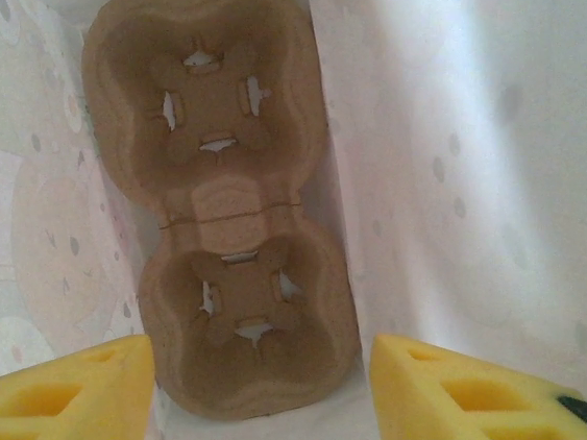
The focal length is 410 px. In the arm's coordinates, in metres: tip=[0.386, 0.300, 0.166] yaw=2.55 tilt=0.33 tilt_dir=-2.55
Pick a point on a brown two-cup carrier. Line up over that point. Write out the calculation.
Brown two-cup carrier: at (219, 208)
Where the gripper would land: (232, 241)
Error right in the image ≈ -0.007 m
Error up in the image ≈ 0.017 m
Image right, in the arm's axes = (cos(yaw), sin(yaw)) = (cos(2.55), sin(2.55)) = (-0.830, 0.558)
Image up, in the arm's axes = (-sin(yaw), cos(yaw)) = (-0.558, -0.830)
Move = error right × image right + error up × image up = -0.007 × (-0.830, 0.558) + 0.017 × (-0.558, -0.830) = (-0.004, -0.018) m
New position = tip + move = (0.386, 0.300) + (-0.004, -0.018) = (0.382, 0.282) m
Distance to move = √((-0.004)² + (-0.018)²) = 0.018 m
Already lined up (within 0.02 m)? 0.018 < 0.02, so yes
